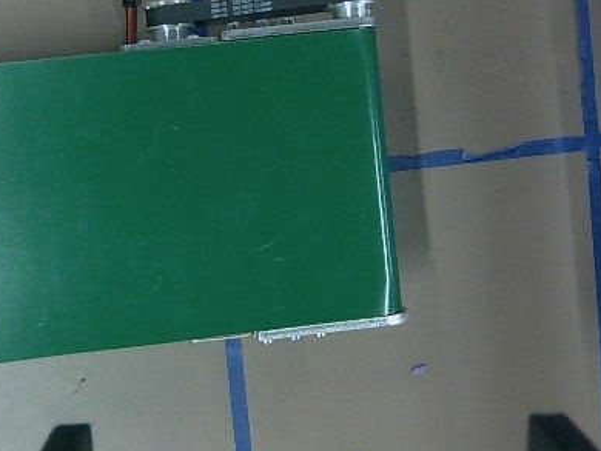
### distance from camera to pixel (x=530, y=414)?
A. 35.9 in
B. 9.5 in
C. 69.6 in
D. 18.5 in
D. 18.5 in

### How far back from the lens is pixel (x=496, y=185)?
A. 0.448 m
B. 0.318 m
A. 0.448 m

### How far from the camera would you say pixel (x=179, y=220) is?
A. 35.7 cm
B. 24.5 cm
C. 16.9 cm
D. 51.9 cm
A. 35.7 cm

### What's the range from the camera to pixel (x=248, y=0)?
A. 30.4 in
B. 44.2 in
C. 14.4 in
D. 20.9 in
C. 14.4 in

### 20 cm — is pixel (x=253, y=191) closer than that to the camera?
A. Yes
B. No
B. No

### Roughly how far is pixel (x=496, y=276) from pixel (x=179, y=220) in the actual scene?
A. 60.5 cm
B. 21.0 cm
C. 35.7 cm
B. 21.0 cm

